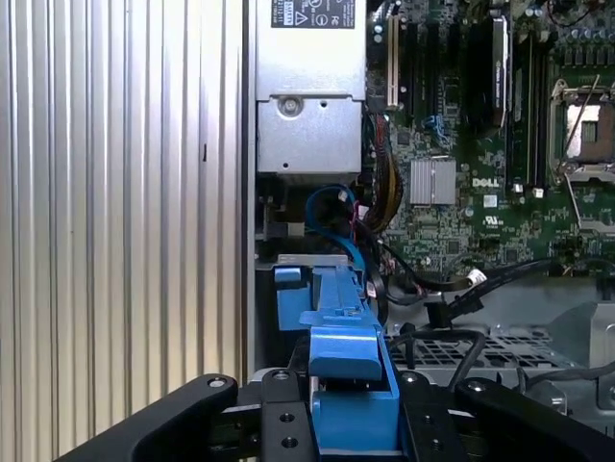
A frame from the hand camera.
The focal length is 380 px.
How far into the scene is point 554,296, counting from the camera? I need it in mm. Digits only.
386

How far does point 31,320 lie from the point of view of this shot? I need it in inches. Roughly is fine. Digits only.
16

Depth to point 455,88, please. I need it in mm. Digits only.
366

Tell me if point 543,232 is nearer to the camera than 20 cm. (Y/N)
N.

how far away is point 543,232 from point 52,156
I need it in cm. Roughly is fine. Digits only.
51

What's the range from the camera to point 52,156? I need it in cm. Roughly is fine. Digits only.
39

